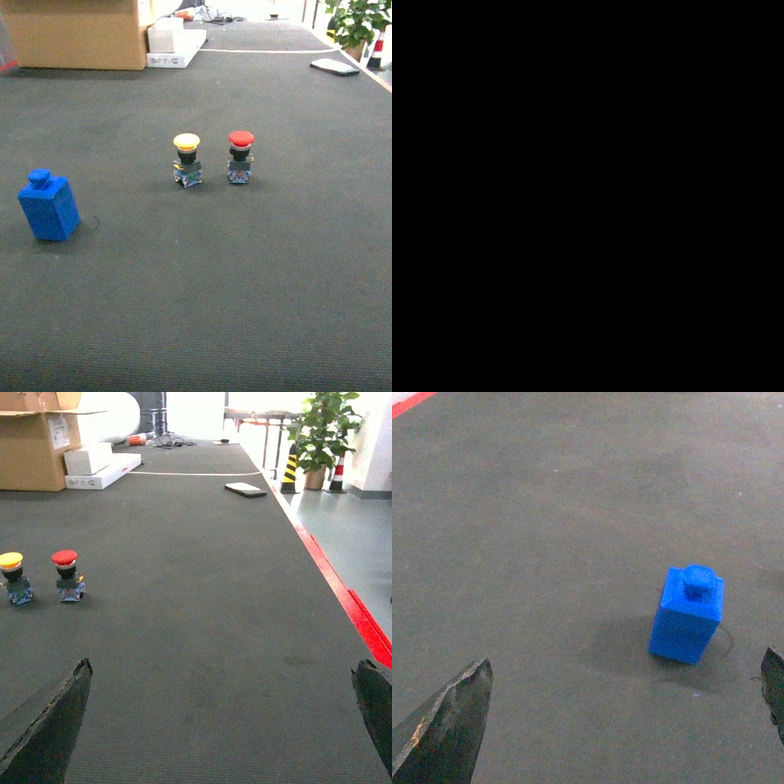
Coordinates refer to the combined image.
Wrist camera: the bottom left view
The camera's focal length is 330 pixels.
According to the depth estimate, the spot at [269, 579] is sixty-three centimetres from the camera.
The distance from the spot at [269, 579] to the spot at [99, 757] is forty-three centimetres.
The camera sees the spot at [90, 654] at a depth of forty-three centimetres.
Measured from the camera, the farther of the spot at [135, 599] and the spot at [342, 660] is the spot at [135, 599].
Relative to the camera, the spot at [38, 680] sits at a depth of thirty-eight centimetres.
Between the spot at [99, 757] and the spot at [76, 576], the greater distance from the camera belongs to the spot at [76, 576].
